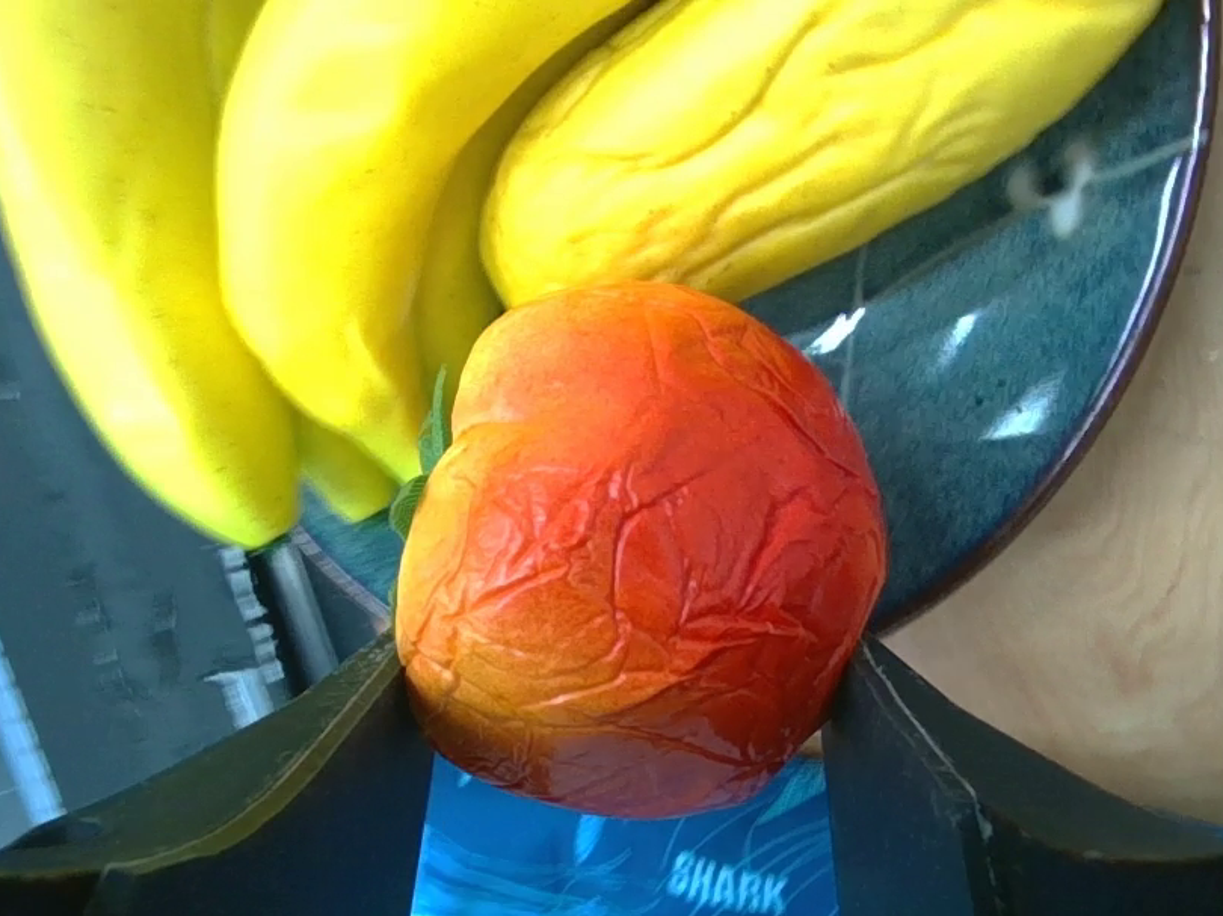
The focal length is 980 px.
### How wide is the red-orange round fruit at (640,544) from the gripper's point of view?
roughly 5.9 cm

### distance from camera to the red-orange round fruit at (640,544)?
roughly 11.2 cm

